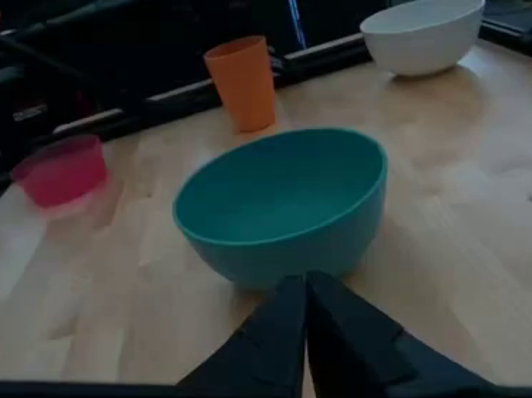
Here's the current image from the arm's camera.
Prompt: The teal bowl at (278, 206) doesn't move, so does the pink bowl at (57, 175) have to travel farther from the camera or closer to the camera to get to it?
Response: Closer

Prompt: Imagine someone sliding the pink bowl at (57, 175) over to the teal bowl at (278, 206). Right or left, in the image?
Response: Right

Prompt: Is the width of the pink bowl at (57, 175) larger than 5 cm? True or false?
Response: True

